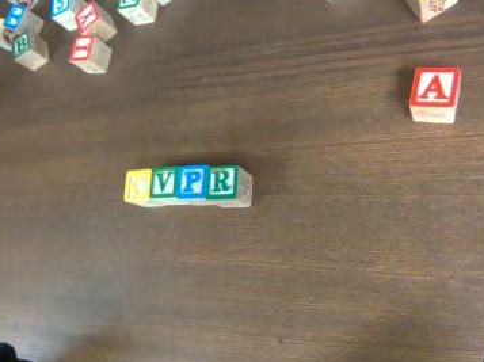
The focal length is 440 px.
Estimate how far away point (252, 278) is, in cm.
38.2
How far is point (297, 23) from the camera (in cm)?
41.2
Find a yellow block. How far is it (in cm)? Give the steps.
Location: (137, 185)
Edge pixels: (138, 170), (138, 204)
Size in the image = 204 - 170 = 34 px
Physical size ≈ 3.3 cm
Distance = focal length * physical size / size in the image = 440 * 3.3 / 34 = 42.7 cm
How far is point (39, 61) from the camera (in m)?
0.563
